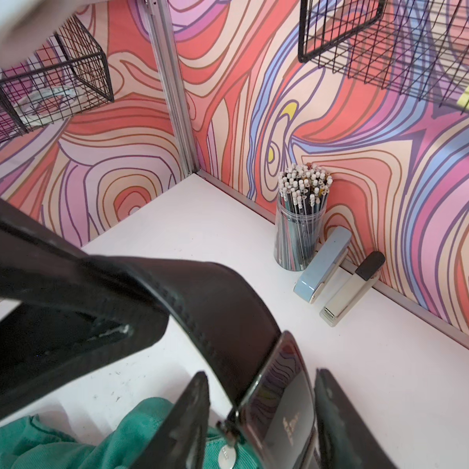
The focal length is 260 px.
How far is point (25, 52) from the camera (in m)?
0.084
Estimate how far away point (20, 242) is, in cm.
8.0
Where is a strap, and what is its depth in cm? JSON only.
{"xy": [200, 292], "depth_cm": 10.0}
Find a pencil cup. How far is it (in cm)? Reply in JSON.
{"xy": [299, 228], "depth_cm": 45.0}
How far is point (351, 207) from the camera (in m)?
0.498
